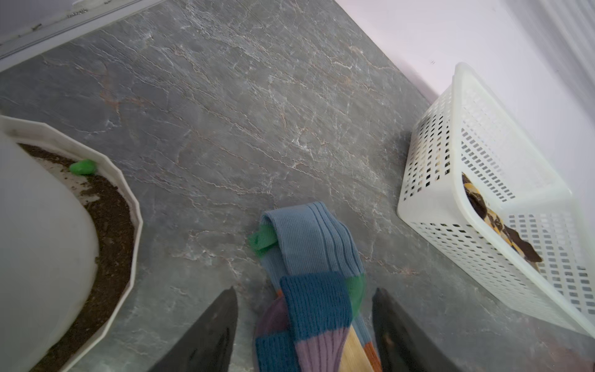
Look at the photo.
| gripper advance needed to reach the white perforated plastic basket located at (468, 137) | 30.7 cm |
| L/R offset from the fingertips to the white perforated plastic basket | Right: 30.2 cm |
